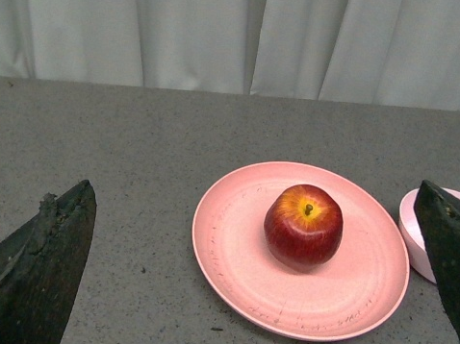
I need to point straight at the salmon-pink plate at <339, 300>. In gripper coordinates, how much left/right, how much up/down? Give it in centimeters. right by 11.2 centimeters, down by 27.3 centimeters
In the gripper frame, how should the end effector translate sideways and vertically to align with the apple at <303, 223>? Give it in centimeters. right by 7.5 centimeters, down by 20.3 centimeters
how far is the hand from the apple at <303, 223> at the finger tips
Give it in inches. 11.4 inches
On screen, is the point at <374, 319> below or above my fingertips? below
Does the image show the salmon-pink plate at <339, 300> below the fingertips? yes
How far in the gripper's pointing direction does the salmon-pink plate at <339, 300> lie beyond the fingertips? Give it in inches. 6.3 inches
